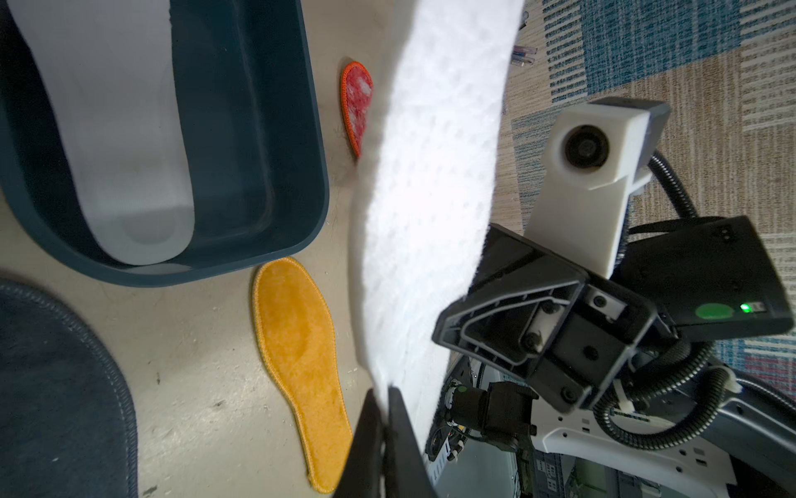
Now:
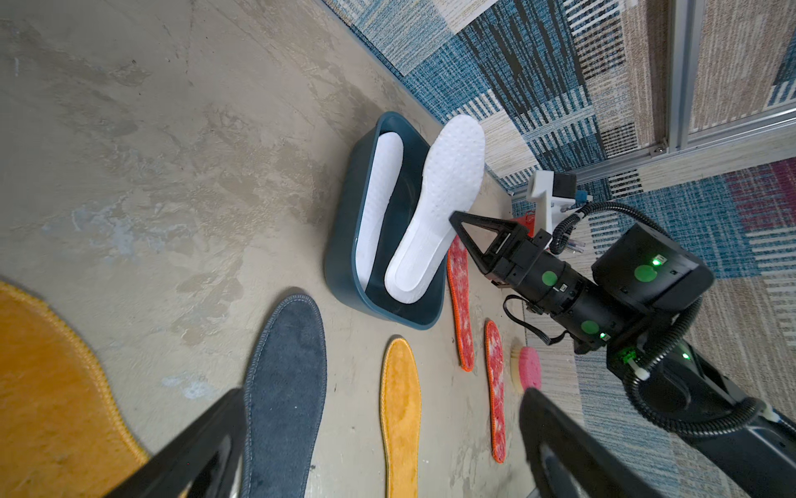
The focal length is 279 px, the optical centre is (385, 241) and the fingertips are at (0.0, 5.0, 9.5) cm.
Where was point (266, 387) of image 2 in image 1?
out of view
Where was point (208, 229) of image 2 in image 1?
out of view
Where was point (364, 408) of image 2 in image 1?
[232, 372]
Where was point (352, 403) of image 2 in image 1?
[205, 378]
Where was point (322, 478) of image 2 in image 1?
[178, 490]
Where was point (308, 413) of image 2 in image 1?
[95, 448]
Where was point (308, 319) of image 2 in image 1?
[15, 321]
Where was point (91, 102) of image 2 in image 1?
out of view
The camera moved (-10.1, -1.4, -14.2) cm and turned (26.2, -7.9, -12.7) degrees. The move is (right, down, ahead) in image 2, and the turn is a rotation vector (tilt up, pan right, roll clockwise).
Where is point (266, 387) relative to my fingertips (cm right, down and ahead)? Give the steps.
In image 1: out of view, so can't triangulate
Depth ~ 24.3 cm
Right of the camera ~ -10.3 cm
Down from the camera ~ 11.9 cm
From the fingertips = (right, down, depth) - fingertips = (-10.3, 11.9, 24.3) - (0.0, 5.0, 9.5) = (-10.3, 6.9, 14.8) cm
Is that point where the fingertips would close? no
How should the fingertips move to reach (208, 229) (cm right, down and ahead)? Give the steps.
In image 1: out of view, so can't triangulate
Depth ~ 23.5 cm
Right of the camera = (x - centre x) * depth / focal length = (208 - 385) * 23.5 / 279 = -14.9 cm
Down from the camera = (y - centre y) * depth / focal length = (229 - 241) * 23.5 / 279 = -1.0 cm
From the fingertips = (right, down, depth) - fingertips = (-14.9, -1.0, 23.5) - (0.0, 5.0, 9.5) = (-14.9, -6.0, 14.0) cm
Is that point where the fingertips would close? no
